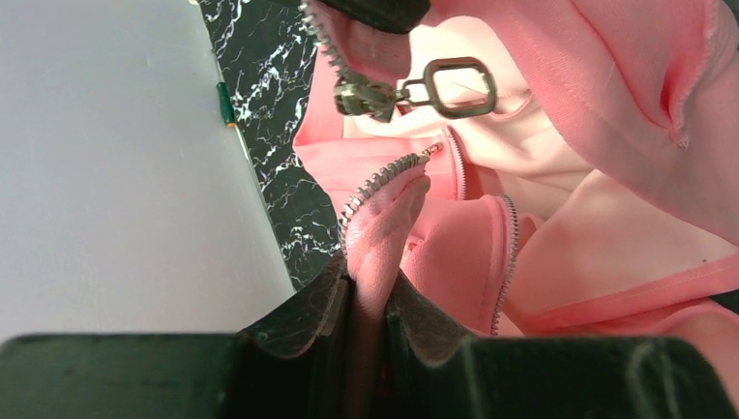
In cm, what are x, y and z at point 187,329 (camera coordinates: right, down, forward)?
(-28.4, 18.7, 65.0)

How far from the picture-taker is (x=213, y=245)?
71.1 centimetres

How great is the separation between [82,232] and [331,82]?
1.364 feet

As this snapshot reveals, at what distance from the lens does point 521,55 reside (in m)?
0.13

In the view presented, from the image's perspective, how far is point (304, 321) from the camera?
84 millimetres

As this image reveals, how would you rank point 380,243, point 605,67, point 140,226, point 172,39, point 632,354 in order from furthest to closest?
1. point 172,39
2. point 140,226
3. point 605,67
4. point 380,243
5. point 632,354

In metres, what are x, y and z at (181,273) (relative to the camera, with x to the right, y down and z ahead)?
(-0.300, 0.102, 0.667)

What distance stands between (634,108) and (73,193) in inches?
27.36

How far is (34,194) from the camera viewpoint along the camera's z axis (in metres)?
0.57

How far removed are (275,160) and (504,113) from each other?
426 millimetres

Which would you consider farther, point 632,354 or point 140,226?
point 140,226

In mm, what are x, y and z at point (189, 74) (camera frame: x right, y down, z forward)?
(-332, -247, 768)

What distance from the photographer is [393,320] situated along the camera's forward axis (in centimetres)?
8.9

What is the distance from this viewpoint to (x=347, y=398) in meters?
0.10

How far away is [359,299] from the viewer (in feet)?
0.33

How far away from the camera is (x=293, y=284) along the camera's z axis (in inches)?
29.37

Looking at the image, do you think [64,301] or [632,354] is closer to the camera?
[632,354]

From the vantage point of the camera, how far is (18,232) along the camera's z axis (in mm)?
552

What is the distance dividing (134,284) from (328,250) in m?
0.29

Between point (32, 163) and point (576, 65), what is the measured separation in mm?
701

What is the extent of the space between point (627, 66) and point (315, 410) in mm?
137

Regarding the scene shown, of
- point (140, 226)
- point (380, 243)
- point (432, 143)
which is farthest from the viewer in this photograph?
point (140, 226)
